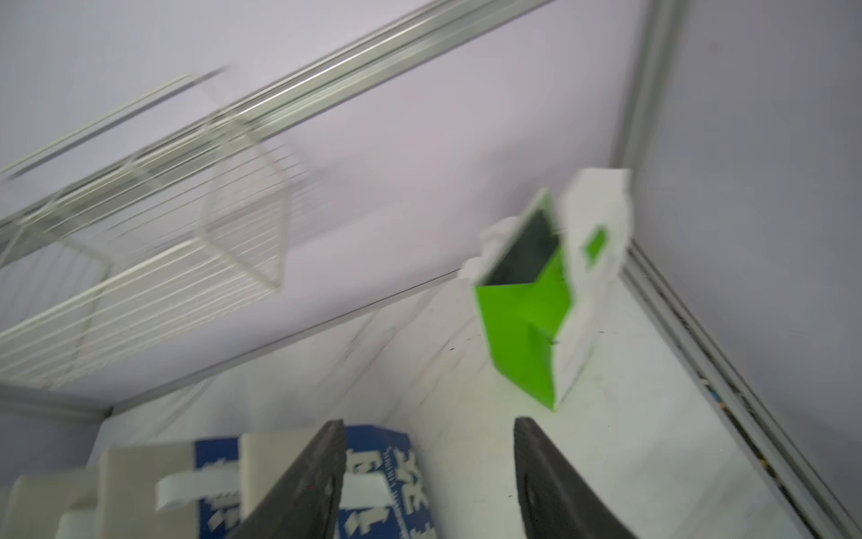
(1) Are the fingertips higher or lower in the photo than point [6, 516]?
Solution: In the photo, the fingertips appear higher than point [6, 516].
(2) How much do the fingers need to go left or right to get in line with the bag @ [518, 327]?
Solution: 87 mm right, roughly.
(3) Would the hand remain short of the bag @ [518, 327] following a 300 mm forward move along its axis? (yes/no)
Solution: No.
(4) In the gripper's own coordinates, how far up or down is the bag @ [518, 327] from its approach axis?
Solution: Shift 92 mm down.
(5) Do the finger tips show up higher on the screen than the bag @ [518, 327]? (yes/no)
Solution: No.
